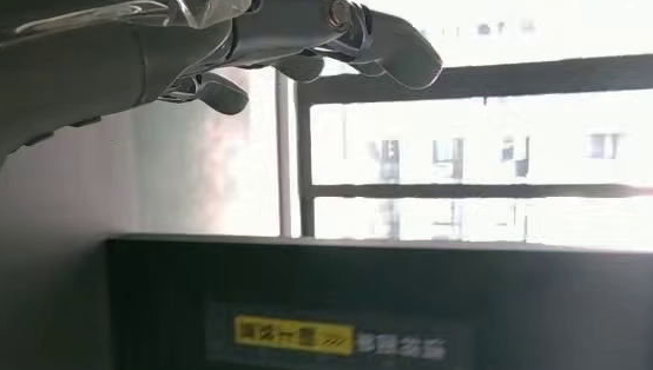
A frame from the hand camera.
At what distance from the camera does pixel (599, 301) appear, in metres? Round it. roughly 0.32 m
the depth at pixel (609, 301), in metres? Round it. roughly 0.32 m
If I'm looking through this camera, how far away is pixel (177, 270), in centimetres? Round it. roughly 40 cm
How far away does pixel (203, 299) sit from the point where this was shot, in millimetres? roughly 391 mm
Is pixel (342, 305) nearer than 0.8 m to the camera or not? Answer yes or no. yes
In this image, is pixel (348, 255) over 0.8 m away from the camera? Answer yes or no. no
